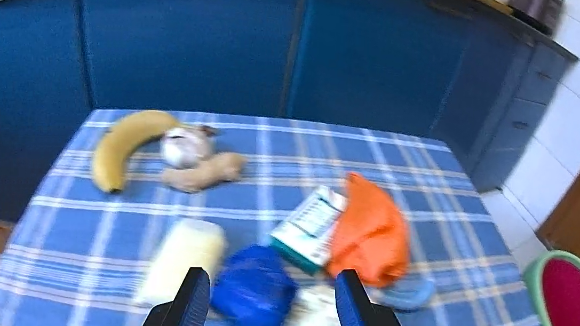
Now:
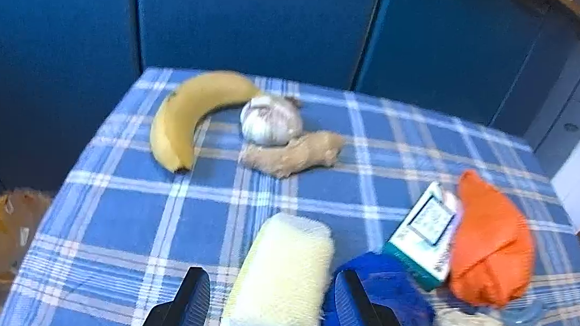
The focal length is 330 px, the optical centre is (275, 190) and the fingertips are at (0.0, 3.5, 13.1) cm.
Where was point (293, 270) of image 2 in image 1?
[192, 262]
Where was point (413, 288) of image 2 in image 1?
[282, 270]
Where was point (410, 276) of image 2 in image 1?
[287, 262]
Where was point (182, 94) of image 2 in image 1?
[116, 130]
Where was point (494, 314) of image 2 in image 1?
[376, 293]
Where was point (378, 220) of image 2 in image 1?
[271, 220]
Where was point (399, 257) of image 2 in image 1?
[280, 247]
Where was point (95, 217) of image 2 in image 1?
[50, 230]
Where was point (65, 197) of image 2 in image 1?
[27, 216]
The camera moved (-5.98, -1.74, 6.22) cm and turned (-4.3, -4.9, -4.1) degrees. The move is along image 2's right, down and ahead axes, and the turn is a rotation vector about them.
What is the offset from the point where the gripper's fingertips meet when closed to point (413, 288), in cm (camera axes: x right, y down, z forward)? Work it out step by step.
Same point in image 1: (282, 270)
Lens distortion: too large to triangulate
Depth by eye ≈ 17.5 cm
Right of the camera ≈ 8.1 cm
Down from the camera ≈ 5.7 cm
Offset = (right, down, depth) - fingertips = (8.1, 5.7, 17.5) - (0.0, 3.5, 13.1) = (8.1, 2.2, 4.4) cm
Between the fingers? no
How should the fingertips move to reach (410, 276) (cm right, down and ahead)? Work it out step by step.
Same point in image 1: (287, 262)
Lens distortion: too large to triangulate
Depth by eye ≈ 18.4 cm
Right of the camera ≈ 8.2 cm
Down from the camera ≈ 5.2 cm
Offset = (right, down, depth) - fingertips = (8.2, 5.2, 18.4) - (0.0, 3.5, 13.1) = (8.2, 1.7, 5.3) cm
Between the fingers? no
